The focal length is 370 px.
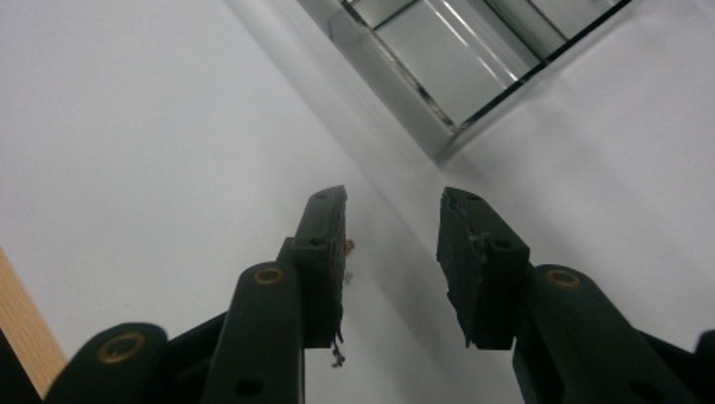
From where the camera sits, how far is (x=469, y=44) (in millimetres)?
153

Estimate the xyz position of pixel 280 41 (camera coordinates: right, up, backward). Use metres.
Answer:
(-0.033, 0.069, -0.156)

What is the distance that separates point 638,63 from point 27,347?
0.883 feet

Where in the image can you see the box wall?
(397, 79)

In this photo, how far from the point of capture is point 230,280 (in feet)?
0.462

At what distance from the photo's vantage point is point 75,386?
0.158 feet

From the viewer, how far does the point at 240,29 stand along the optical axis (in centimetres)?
15.7

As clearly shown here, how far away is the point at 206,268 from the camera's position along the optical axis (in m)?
0.142

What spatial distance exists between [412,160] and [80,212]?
5.29 inches

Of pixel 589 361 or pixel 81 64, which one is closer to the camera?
pixel 589 361

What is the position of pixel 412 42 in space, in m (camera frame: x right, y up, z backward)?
(0.023, 0.067, -0.154)

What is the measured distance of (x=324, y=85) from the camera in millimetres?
153

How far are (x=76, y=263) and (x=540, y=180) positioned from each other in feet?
0.610

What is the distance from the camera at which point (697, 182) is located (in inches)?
5.76

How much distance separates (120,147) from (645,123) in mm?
216

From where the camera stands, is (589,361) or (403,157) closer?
(589,361)

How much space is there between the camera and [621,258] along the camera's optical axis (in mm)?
142
